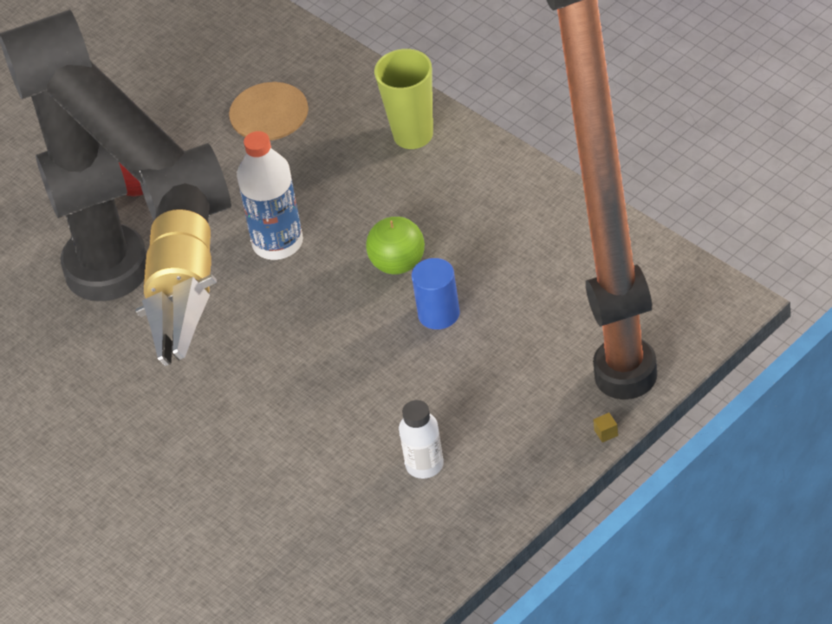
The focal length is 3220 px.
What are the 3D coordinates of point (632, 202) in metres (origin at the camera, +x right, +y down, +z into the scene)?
(0.326, -0.165, 4.845)

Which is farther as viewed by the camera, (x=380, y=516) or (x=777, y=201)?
(x=777, y=201)

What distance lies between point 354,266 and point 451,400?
24.8 cm

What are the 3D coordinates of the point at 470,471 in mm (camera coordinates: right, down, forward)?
(61, 181, 3637)

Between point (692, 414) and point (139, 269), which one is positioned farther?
point (692, 414)

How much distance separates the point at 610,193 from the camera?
347.3 centimetres

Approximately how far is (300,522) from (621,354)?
0.410 meters

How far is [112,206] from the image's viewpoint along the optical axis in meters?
3.799

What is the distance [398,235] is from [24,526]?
1.836 ft

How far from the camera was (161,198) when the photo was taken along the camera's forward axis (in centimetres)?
362.5

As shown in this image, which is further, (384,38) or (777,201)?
(384,38)

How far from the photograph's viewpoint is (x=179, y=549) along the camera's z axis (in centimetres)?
360.9

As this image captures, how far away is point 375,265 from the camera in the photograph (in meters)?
3.826

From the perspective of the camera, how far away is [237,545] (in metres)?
3.604

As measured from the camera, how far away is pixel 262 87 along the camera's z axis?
13.368 ft

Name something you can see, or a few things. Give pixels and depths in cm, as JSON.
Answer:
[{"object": "block", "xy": [605, 427], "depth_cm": 363.2}, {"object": "coaster", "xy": [269, 110], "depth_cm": 404.6}]

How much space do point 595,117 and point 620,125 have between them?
1.557m

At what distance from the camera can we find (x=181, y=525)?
3.631 metres
